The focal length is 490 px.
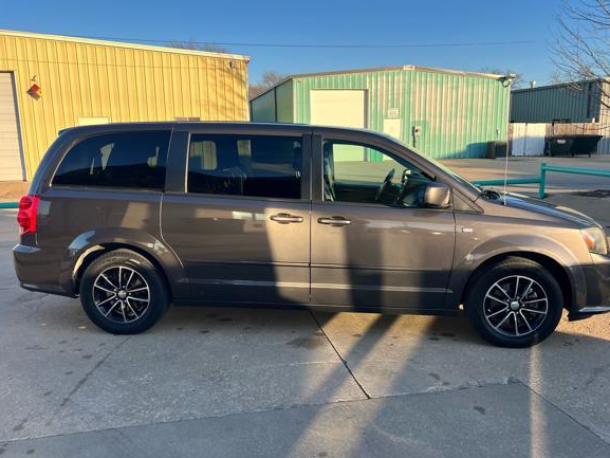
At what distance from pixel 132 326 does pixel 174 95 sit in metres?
16.2

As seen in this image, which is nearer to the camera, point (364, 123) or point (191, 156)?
point (191, 156)

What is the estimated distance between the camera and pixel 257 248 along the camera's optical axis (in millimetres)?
4062

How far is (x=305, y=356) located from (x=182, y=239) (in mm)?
1419

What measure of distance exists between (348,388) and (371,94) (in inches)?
986

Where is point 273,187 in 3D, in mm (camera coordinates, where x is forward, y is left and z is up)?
(4091, 266, 347)

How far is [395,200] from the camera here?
4.09 m

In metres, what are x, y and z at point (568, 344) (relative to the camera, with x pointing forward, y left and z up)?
(4.09, -2.24, -0.98)

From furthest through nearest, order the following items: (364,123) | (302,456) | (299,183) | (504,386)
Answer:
1. (364,123)
2. (299,183)
3. (504,386)
4. (302,456)

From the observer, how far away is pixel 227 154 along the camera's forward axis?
13.6 feet

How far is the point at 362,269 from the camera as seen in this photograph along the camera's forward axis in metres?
4.00

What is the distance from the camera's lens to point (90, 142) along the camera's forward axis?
14.1 ft

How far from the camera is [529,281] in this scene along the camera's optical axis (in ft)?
12.8

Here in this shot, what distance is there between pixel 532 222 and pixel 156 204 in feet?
10.1

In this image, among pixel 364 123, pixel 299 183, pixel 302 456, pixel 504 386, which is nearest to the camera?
pixel 302 456

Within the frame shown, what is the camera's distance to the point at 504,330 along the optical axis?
13.2 feet

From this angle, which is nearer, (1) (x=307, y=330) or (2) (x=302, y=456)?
(2) (x=302, y=456)

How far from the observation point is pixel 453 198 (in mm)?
3942

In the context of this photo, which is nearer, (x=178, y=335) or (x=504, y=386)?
(x=504, y=386)

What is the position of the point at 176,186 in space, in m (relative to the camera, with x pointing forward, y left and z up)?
(4.16, 1.10, 0.36)

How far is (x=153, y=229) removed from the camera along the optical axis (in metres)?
4.14

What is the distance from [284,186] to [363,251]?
2.78 ft

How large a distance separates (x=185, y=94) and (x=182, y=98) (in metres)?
0.21
